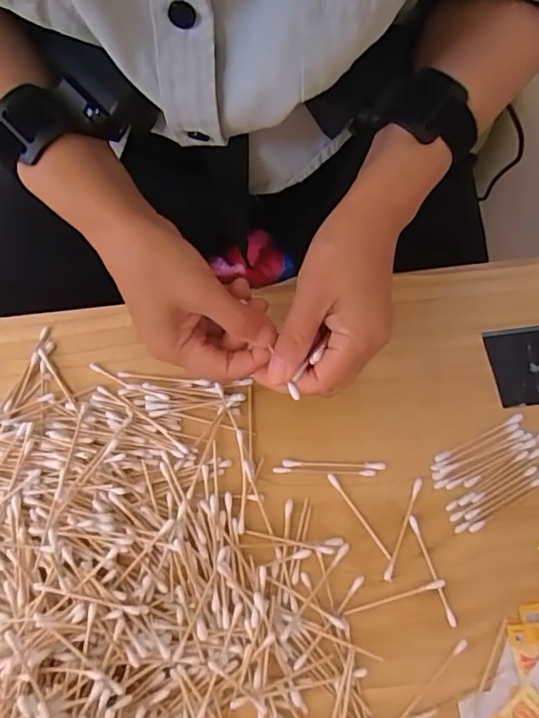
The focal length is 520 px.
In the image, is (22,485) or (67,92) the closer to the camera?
(67,92)

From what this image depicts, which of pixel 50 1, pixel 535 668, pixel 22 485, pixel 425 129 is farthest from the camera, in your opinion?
pixel 22 485

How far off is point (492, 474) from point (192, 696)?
0.810ft

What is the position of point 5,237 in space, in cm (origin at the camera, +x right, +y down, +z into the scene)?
(-24.2, -11.1, 47.9)

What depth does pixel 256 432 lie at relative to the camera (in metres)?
0.386

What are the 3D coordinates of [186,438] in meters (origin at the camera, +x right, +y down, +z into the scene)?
(-0.060, 0.058, 0.383)

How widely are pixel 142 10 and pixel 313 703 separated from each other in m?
0.398

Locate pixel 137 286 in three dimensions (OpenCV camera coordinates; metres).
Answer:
(-0.073, -0.040, 0.291)

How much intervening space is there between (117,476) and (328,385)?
0.176 m

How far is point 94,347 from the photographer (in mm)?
413

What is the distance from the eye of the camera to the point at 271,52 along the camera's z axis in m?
0.243

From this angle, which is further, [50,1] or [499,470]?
[499,470]

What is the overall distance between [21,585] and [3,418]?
0.120m

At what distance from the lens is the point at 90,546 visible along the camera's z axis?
357 mm

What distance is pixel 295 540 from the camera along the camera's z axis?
361 millimetres

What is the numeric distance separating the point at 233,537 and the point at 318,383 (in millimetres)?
136

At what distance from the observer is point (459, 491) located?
368 mm

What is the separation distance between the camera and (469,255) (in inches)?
18.60

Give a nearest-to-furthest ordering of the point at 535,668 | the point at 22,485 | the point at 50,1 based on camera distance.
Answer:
the point at 50,1 → the point at 535,668 → the point at 22,485

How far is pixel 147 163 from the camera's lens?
0.361 metres

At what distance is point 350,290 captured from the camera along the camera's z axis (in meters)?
0.291

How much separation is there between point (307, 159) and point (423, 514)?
265 millimetres
